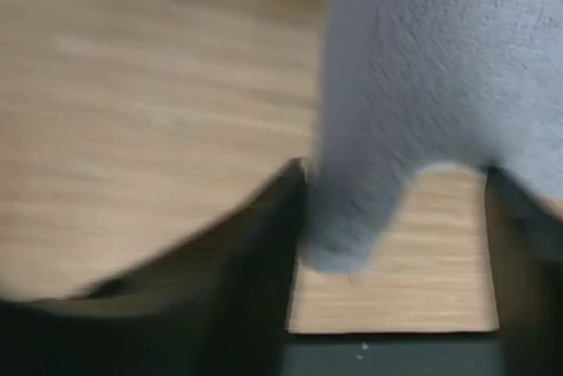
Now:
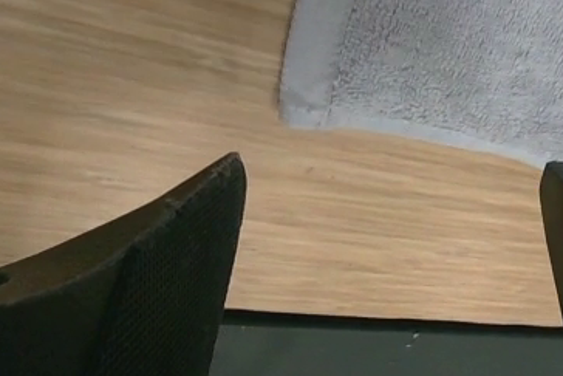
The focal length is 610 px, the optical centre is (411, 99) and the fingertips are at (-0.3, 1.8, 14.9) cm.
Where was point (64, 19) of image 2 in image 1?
[32, 97]
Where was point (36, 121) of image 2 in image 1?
[13, 182]
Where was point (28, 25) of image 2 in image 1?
[2, 105]
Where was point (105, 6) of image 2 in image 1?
[66, 85]
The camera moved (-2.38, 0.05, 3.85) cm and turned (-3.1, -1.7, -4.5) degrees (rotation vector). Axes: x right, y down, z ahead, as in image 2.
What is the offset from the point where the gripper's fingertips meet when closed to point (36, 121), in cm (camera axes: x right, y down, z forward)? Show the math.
Same point in image 1: (13, 182)
Lens distortion: small
Without the rotation = (13, 182) rotated by (3.1, 1.7, 4.5) degrees = (36, 117)
Shift in y = 117 − 121 = -4 px, too small to triangulate
Depth ≈ 15.9 cm
Right of the camera = (x − centre x) × depth ÷ focal length = (36 − 411) × 15.9 ÷ 610 = -9.8 cm
Down from the camera = (y − centre y) × depth ÷ focal length = (121 − 99) × 15.9 ÷ 610 = 0.6 cm
Offset = (right, down, depth) − fingertips = (-9.8, 0.6, 15.9) − (-0.3, 1.8, 14.9) = (-9.5, -1.2, 1.0) cm
Between the fingers? no
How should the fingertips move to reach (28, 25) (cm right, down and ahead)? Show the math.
Same point in image 1: (2, 105)
Lens distortion: small, but the shift is too small to rely on once the turn is undone
Depth ≈ 14.5 cm
Right of the camera = (x − centre x) × depth ÷ focal length = (28 − 411) × 14.5 ÷ 610 = -9.1 cm
Down from the camera = (y − centre y) × depth ÷ focal length = (25 − 99) × 14.5 ÷ 610 = -1.8 cm
Offset = (right, down, depth) − fingertips = (-9.1, -1.8, 14.5) − (-0.3, 1.8, 14.9) = (-8.8, -3.6, -0.4) cm
Between the fingers? no
